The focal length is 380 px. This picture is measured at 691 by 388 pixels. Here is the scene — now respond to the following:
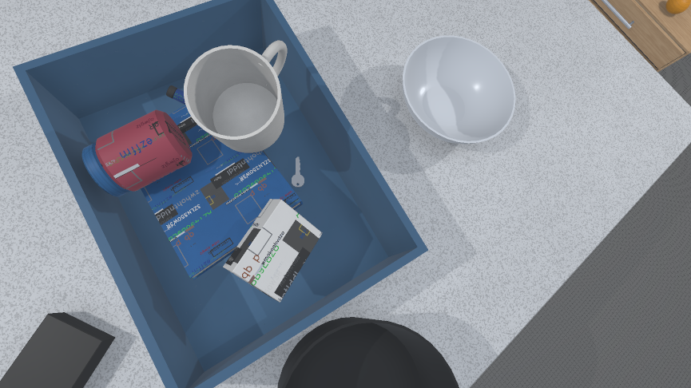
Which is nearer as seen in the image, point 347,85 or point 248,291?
point 248,291

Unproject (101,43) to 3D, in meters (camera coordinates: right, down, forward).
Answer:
(-0.279, -0.173, 0.429)

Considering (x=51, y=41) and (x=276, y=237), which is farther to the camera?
(x=51, y=41)

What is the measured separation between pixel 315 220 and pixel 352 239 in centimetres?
6.0

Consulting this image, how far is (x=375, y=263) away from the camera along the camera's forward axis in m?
0.538

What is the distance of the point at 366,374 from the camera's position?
1.629 ft

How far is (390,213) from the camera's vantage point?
458 millimetres

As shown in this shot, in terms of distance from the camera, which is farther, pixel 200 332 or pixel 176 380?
pixel 200 332

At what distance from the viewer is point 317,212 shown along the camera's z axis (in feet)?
1.779

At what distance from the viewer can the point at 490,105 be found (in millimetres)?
616

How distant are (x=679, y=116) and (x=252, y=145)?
804 mm

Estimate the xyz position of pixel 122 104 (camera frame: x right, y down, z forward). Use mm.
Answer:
(-317, -128, 533)

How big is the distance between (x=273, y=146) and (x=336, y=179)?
10.5 cm

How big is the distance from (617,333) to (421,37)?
1.441 m

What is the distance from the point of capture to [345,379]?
0.490 meters

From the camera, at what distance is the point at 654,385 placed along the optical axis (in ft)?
4.639

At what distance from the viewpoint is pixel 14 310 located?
44.9 cm
